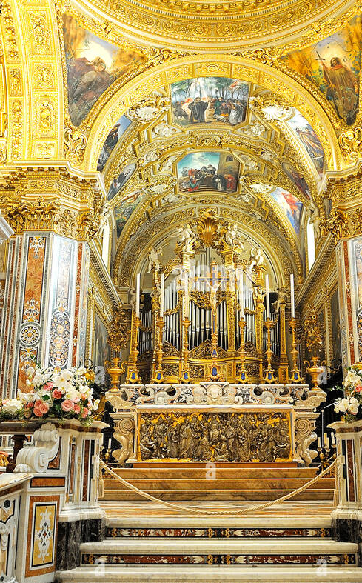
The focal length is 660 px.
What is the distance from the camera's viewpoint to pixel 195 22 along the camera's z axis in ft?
51.4

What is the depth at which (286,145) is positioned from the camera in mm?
18893

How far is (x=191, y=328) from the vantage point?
2173 centimetres

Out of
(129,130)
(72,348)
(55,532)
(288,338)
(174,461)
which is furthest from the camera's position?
(288,338)

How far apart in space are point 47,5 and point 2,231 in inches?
235

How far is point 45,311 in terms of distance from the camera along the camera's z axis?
13.5m

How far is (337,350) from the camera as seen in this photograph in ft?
55.6

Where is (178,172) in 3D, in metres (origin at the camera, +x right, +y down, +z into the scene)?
(-0.09, -4.04, 22.74)

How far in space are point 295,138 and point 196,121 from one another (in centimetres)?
299

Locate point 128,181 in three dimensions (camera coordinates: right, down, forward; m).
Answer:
(-1.64, -3.44, 21.09)

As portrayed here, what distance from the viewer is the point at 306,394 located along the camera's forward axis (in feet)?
41.7

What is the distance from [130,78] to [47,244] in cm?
469

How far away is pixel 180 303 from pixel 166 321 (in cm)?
145

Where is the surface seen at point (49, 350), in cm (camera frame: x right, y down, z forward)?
(-262, 117, 1333)

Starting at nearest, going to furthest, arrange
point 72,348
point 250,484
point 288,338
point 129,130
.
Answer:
point 250,484 < point 72,348 < point 129,130 < point 288,338

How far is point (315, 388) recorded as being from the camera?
504 inches

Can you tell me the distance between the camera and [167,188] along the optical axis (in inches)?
929

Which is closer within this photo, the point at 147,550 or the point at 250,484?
the point at 147,550

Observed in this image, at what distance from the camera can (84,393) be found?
561 centimetres

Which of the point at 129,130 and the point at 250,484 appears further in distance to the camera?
the point at 129,130

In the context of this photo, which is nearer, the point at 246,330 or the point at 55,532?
the point at 55,532

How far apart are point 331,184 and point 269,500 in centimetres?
828

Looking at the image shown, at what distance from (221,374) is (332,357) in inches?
145
